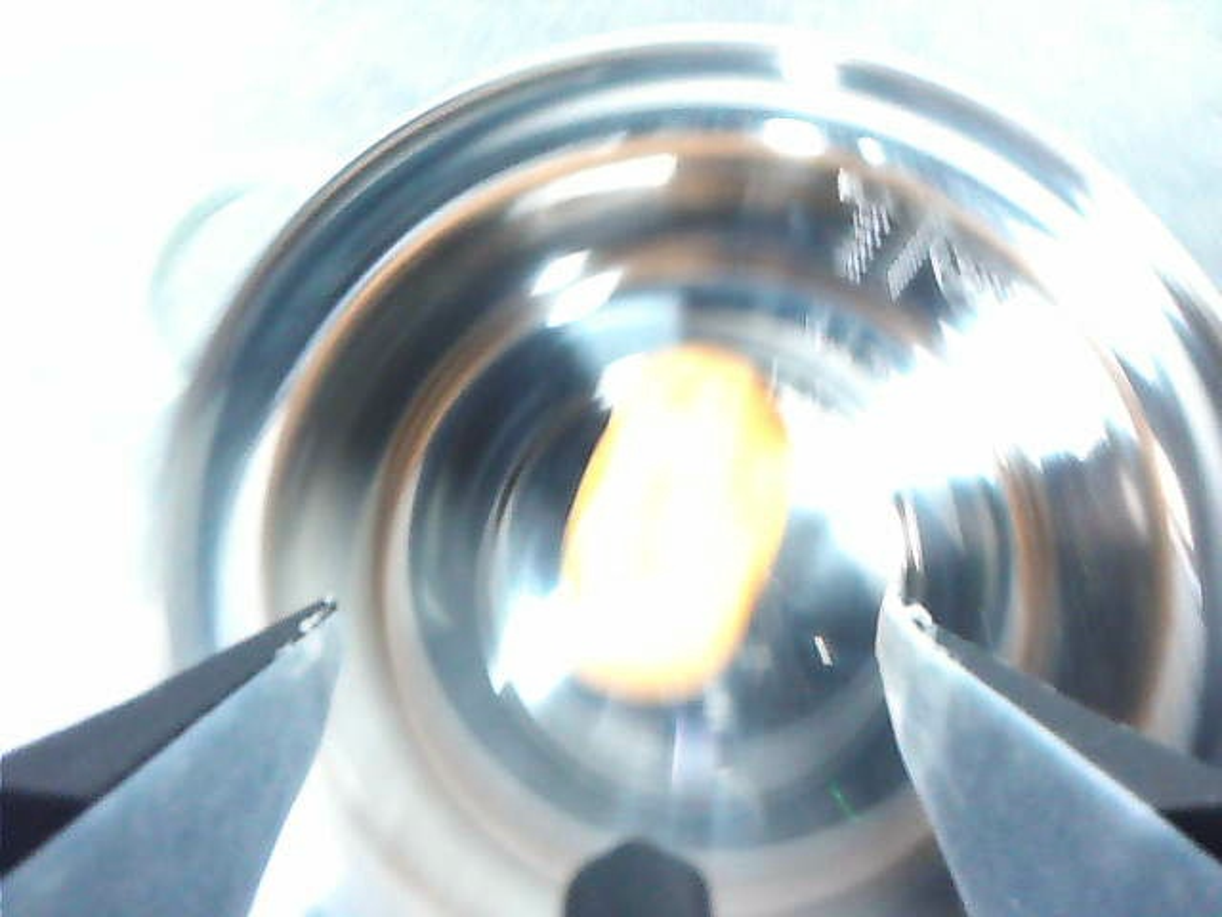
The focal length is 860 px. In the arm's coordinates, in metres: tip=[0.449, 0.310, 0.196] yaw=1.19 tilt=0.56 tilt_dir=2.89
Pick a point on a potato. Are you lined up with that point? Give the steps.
Potato: pixel (673, 526)
Spot straight below the gripper: (649, 621)
Offset right in the image: about 0.007 m
Offset up in the image: about 0.026 m
Image right, in the arm's axes = (cos(yaw), sin(yaw)) = (cos(1.19), sin(1.19)) = (0.372, 0.928)
Image up, in the arm's axes = (-sin(yaw), cos(yaw)) = (-0.928, 0.372)
Move = offset right * image right + offset up * image up = 0.007 * (0.372, 0.928) + 0.026 * (-0.928, 0.372) = (-0.022, 0.016) m
Goal = tip + move = (0.449, 0.310) + (-0.022, 0.016) = (0.427, 0.326) m
Length of the move = sqrt((-0.022)^2 + 0.016^2) = 0.027 m
Lined up (within 0.02 m)? 0.027 >= 0.02, so no
